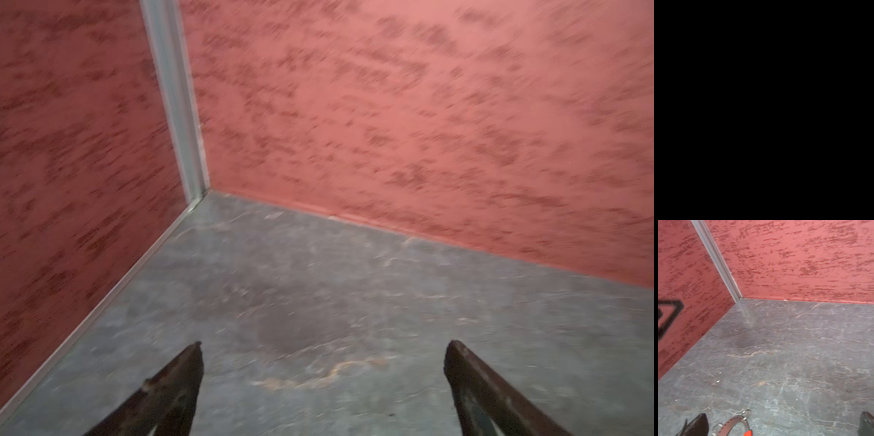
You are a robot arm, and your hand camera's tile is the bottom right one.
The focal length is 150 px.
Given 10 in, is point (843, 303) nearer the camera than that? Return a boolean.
False

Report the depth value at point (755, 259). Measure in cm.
64.8 cm.

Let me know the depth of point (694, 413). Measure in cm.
42.3 cm.

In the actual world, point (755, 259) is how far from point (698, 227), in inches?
10.2 in.

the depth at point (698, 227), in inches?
26.5 in.

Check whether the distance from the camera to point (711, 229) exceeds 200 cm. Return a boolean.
False

